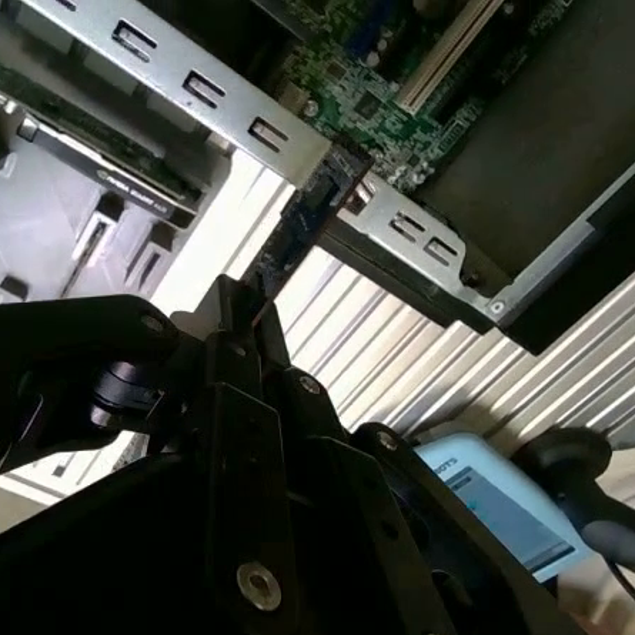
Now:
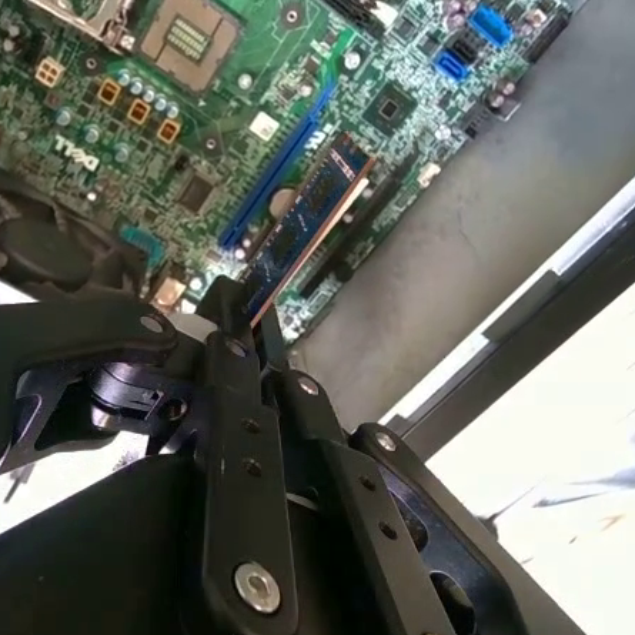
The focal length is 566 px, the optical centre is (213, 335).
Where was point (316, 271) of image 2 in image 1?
[452, 94]
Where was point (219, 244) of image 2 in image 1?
[345, 52]
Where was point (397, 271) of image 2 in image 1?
[570, 68]
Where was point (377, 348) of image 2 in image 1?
[557, 148]
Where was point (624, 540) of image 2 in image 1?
out of view
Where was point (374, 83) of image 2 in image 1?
out of view
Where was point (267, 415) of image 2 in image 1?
on the gripper
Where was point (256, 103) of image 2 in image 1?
out of view
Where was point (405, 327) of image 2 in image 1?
[604, 109]
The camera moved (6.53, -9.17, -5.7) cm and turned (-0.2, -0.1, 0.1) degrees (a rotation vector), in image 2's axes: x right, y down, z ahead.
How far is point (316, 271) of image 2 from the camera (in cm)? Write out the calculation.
In image 1: (452, 94)
Lens distortion: small
With the camera's turn undone = (452, 94) rotated by (0.2, 0.1, -0.1) degrees = (453, 91)
Parallax in y = 91 - 271 = -180 px
Pixels from centre = 91 - 335 = -244 px
Depth = (focal length * move down - pixels from centre * move ahead) / parallax = (566 * (-9.17) - (-244) * (-5.7)) / (-180) = (-5190.22 - 1390.8) / (-180) = -6581.02 / (-180) = 36.6 cm
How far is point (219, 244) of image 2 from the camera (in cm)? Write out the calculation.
In image 1: (345, 52)
Lens distortion: small
With the camera's turn undone = (345, 52) rotated by (0.2, 0.1, -0.1) degrees = (346, 49)
Parallax in y = 49 - 244 = -195 px
Pixels from centre = 49 - 335 = -286 px
Depth = (focal length * move down - pixels from centre * move ahead) / parallax = (566 * (-9.17) - (-286) * (-5.7)) / (-195) = (-5190.22 - 1630.2) / (-195) = -6820.42 / (-195) = 35.0 cm
